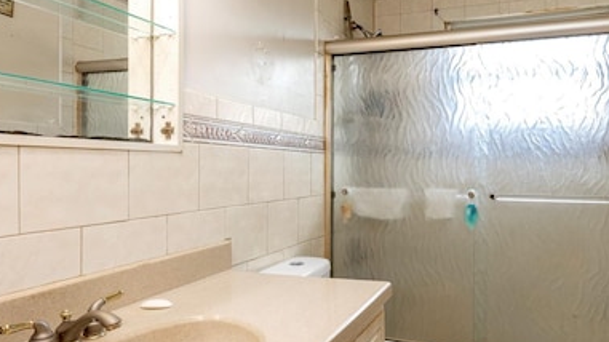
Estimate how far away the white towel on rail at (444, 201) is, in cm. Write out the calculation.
Endpoints: (424, 198), (464, 198)
Physical size ≈ 18.1 cm
Size in the image = 464 − 424 = 40 px
Focal length ≈ 440 px
Depth = focal length × physical size ÷ size in the image = 440 × 18.1 ÷ 40 = 199.1 cm
